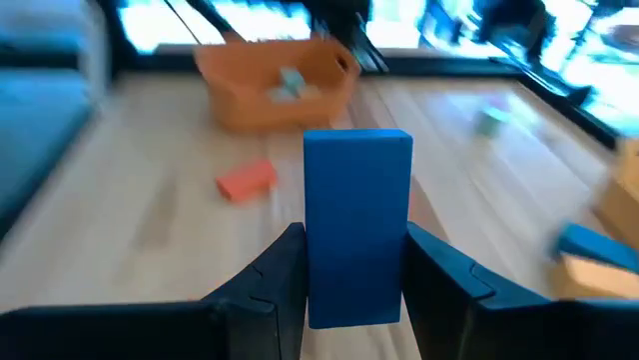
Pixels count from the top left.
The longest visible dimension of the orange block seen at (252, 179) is 2.4 inches.
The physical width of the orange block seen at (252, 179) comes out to 1.3 inches.
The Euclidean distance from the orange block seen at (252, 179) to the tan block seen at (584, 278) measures 12.4 inches.
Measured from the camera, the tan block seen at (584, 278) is 10.6 inches away.
